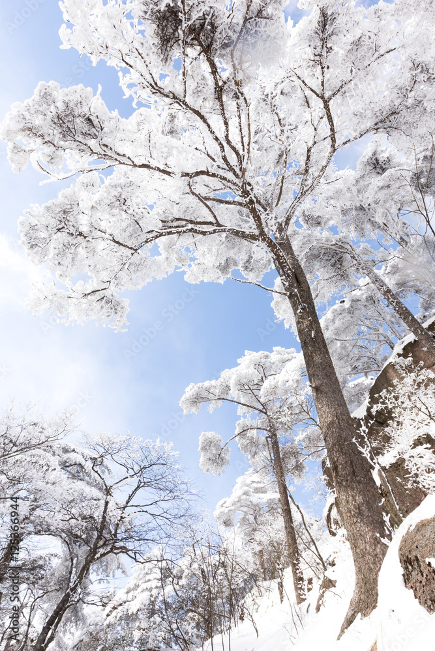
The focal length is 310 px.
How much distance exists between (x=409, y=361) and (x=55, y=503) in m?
9.26

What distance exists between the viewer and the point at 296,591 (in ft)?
23.8

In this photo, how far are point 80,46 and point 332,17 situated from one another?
3.34m

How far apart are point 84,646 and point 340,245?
49.5 ft

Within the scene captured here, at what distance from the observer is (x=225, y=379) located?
12.7m

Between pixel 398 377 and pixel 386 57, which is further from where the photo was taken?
pixel 398 377

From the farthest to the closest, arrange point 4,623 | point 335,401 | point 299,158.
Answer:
point 4,623 → point 299,158 → point 335,401

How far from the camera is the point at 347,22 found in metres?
4.22

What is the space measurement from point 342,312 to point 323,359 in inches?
260

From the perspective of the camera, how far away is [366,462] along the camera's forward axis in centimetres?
395

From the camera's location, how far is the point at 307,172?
509 centimetres

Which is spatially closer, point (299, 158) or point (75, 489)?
point (299, 158)

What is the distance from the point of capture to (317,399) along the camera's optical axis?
439 cm

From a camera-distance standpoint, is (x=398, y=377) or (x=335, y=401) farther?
(x=398, y=377)

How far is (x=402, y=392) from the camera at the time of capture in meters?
3.81

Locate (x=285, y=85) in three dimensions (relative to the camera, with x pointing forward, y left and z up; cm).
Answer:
(512, -113, 398)

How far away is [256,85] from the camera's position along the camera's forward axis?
17.2 feet

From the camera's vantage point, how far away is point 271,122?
18.3 ft

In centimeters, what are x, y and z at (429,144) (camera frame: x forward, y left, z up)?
(580, -397, 340)

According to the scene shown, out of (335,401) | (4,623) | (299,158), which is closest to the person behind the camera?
(335,401)

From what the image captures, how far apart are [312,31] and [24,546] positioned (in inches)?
499

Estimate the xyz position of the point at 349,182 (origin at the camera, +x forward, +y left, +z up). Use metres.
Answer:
(8.84, -3.76, 4.09)

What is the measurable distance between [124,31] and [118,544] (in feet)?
36.0
